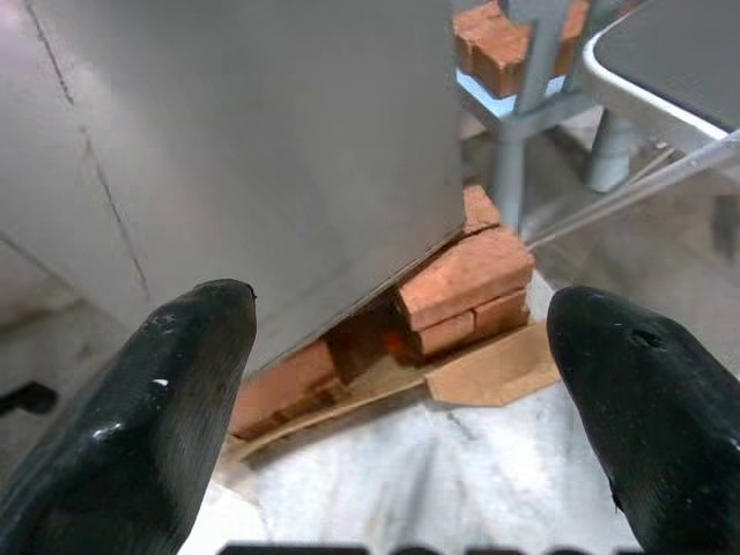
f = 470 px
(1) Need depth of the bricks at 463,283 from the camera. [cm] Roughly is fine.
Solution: 68 cm
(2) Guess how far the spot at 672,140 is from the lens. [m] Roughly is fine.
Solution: 0.52 m
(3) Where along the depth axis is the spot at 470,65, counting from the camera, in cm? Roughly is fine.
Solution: 78 cm
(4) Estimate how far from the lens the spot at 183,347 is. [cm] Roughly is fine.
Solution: 7 cm
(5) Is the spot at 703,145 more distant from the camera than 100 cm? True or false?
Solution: false
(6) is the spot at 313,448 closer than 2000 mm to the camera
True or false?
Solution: true
